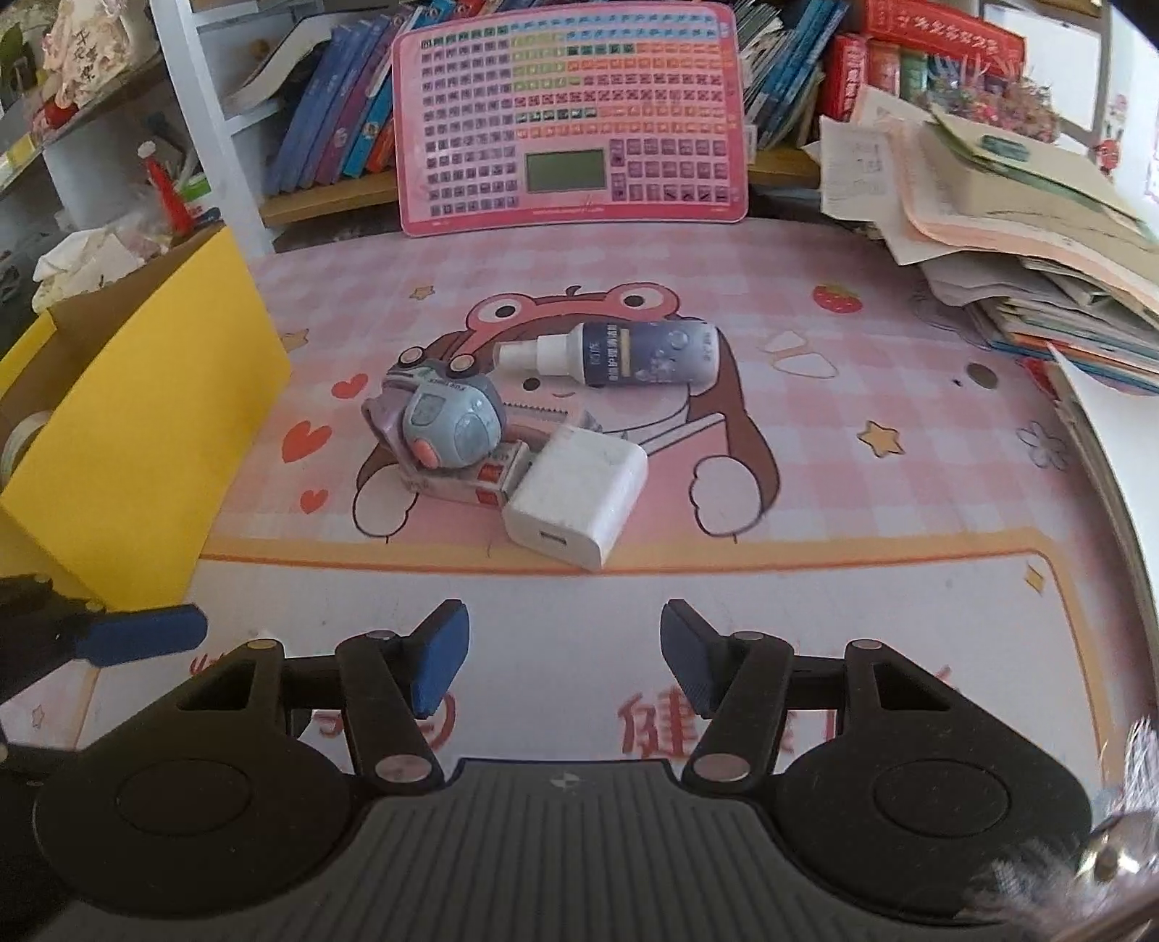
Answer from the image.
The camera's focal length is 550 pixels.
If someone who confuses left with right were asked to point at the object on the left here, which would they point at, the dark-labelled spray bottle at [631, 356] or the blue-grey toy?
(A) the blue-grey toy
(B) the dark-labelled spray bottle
B
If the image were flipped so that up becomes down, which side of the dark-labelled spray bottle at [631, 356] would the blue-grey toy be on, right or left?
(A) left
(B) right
A
